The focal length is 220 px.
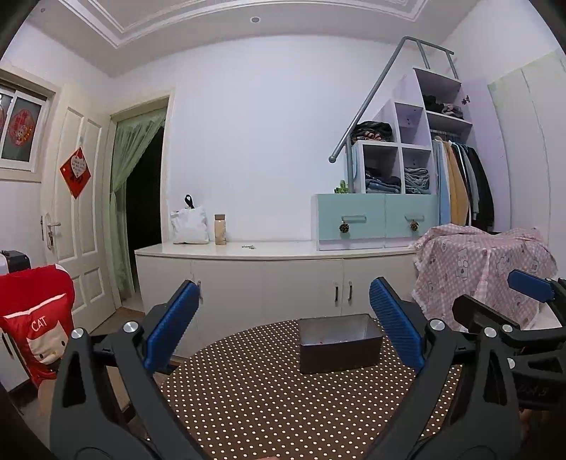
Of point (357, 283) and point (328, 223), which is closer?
point (357, 283)

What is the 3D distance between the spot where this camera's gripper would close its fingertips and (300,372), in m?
0.289

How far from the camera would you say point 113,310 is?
155.0 cm

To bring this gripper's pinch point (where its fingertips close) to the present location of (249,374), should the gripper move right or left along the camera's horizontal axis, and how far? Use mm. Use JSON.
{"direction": "left", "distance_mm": 58}

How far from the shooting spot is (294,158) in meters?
1.444

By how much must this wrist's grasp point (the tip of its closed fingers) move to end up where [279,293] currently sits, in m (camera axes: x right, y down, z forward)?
(-0.021, 0.324, 0.879)

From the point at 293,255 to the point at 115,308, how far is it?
2.014 m

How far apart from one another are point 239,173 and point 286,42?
124.5cm

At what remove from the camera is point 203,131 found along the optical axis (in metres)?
1.480

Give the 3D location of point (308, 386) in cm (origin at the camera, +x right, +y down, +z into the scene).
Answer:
(3.8, 26.5, 26.9)

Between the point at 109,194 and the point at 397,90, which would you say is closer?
the point at 397,90

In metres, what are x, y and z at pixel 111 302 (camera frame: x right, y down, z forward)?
(-1.708, 0.829, 1.547)

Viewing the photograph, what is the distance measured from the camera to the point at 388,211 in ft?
3.516

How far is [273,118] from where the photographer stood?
1.448m

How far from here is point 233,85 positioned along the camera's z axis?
1464mm

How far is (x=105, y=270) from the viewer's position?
1.554m

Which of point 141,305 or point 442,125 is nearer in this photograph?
point 442,125

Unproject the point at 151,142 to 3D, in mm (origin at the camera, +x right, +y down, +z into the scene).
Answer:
(-1274, -730, 1732)

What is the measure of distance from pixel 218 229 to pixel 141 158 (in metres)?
1.308

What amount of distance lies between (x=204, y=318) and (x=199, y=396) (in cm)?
89.4

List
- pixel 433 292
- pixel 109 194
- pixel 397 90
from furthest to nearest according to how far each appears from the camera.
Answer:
pixel 109 194 → pixel 397 90 → pixel 433 292

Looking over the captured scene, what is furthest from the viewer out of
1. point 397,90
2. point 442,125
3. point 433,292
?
point 397,90

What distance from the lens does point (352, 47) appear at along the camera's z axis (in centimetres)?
139.7

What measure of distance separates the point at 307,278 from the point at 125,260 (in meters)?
2.003

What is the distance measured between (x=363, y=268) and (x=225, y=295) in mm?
693

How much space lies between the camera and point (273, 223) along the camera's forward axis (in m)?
1.462

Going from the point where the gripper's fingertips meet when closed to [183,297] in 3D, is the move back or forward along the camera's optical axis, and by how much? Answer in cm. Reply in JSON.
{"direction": "back", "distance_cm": 3.7}
